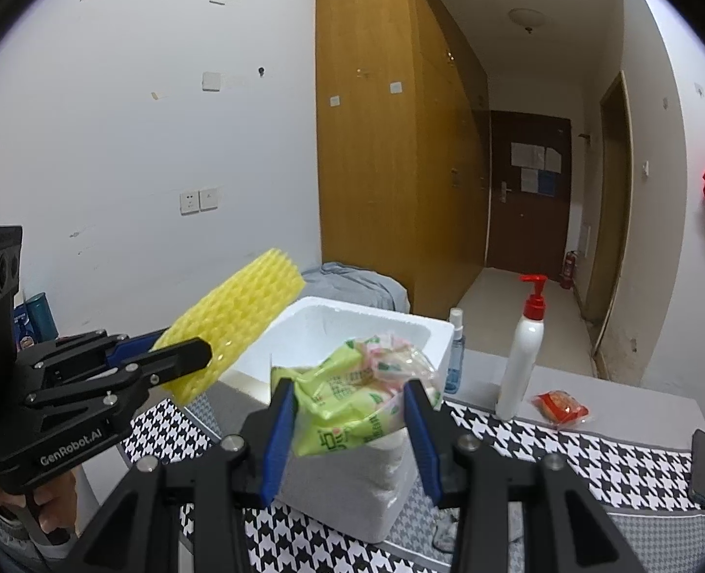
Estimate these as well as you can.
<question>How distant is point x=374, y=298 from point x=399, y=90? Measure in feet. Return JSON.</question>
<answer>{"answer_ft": 3.4}</answer>
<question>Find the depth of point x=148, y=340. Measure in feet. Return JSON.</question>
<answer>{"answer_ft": 0.5}</answer>
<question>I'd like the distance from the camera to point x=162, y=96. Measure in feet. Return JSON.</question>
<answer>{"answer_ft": 2.6}</answer>
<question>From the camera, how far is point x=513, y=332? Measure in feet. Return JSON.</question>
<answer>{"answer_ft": 6.8}</answer>
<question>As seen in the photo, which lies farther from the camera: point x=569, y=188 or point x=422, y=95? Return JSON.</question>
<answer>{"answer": "point x=569, y=188"}</answer>
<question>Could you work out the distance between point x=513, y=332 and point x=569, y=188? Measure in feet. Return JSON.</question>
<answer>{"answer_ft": 7.1}</answer>
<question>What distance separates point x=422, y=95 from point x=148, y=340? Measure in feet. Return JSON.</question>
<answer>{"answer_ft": 5.1}</answer>
